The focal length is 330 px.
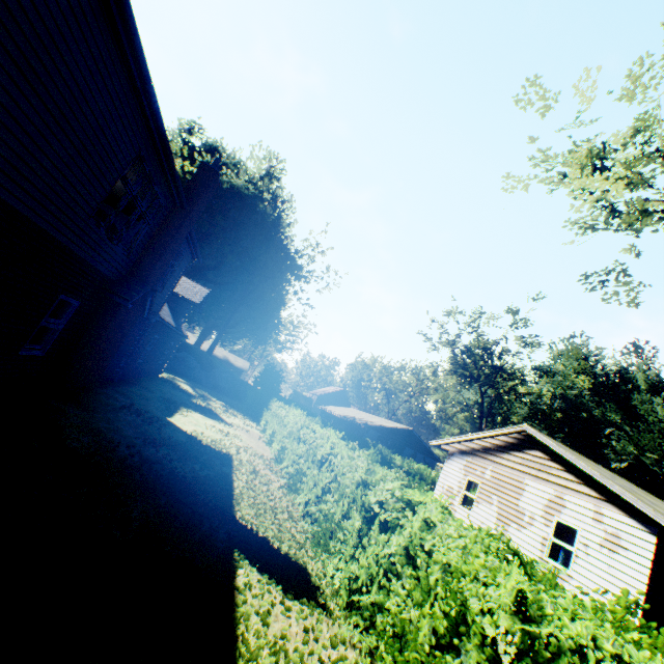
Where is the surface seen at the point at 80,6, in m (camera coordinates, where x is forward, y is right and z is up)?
(4.73, -3.58, 4.63)

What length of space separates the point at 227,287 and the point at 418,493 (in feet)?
183

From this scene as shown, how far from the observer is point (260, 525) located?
297 inches

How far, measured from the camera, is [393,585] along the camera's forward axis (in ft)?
16.9

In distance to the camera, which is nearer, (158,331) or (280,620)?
(280,620)

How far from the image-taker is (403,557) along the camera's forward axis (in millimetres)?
5469

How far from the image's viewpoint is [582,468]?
12312 mm

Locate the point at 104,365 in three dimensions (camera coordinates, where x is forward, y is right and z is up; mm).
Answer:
(11086, -7604, -1126)

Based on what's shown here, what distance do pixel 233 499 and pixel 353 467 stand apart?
3.12 metres

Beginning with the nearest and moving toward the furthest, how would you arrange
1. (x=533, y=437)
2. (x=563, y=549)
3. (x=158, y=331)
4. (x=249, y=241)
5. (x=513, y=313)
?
(x=533, y=437) → (x=158, y=331) → (x=563, y=549) → (x=513, y=313) → (x=249, y=241)

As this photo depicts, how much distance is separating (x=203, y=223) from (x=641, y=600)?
4774cm

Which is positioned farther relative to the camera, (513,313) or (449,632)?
(513,313)

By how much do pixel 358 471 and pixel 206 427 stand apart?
30.0 ft

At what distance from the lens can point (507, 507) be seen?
48.3 feet

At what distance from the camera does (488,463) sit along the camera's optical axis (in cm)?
1684

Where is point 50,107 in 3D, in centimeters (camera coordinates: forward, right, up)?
(510, -433, 345)

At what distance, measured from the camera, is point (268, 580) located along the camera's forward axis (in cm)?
564

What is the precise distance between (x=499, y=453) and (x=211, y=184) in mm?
17559

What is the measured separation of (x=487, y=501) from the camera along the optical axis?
15.8m

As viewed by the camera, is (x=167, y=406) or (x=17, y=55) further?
(x=167, y=406)

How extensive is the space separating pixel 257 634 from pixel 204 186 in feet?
39.5

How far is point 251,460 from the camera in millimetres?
13227

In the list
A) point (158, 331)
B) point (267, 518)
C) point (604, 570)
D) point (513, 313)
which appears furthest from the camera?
point (513, 313)
